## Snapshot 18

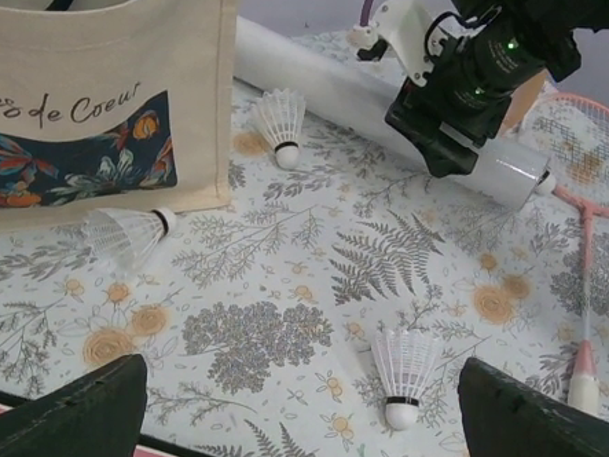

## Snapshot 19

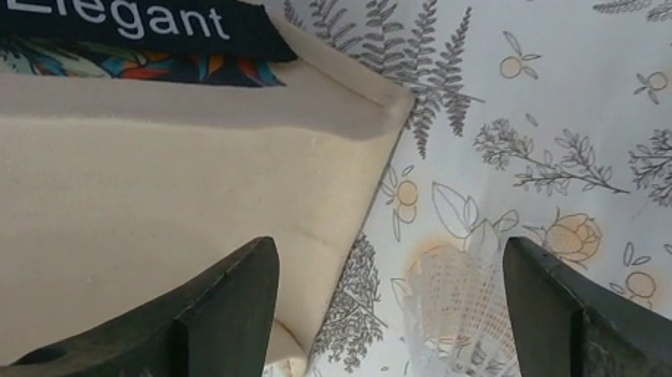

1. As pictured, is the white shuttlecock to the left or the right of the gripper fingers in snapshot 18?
right
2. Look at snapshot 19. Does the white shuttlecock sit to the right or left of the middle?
right
